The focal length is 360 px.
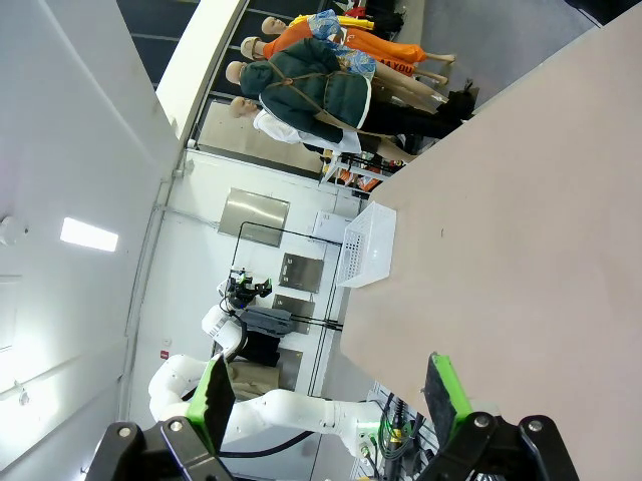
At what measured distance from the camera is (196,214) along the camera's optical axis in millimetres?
4124

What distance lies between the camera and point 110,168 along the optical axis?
8.215 ft

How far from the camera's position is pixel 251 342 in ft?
13.31

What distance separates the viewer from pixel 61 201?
1915 millimetres

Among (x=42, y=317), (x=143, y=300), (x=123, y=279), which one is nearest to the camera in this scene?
(x=42, y=317)

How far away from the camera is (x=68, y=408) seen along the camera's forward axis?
235.4cm

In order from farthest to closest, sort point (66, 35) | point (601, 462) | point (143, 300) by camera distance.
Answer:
point (143, 300) > point (66, 35) > point (601, 462)

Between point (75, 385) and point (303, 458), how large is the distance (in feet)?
8.93

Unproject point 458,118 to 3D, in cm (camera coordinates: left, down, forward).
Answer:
(-95.2, -95.1, 230.2)

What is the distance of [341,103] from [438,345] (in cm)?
170.3

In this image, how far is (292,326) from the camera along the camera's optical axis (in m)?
4.23

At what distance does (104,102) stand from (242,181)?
2281 millimetres

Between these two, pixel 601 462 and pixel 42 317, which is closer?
pixel 601 462

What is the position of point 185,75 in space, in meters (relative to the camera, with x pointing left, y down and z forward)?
(1.695, -2.204, 3.881)

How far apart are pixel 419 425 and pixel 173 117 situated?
13.647 feet

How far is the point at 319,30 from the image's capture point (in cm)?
200.3

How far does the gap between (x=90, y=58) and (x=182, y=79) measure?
2.44 meters

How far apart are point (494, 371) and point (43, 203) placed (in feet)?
7.66

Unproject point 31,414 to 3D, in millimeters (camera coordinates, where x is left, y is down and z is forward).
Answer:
(2023, 1111, 1754)

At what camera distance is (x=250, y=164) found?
14.106 ft

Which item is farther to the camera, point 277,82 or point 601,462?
point 277,82

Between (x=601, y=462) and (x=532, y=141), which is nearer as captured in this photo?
(x=601, y=462)

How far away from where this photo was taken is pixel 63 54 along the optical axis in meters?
1.39
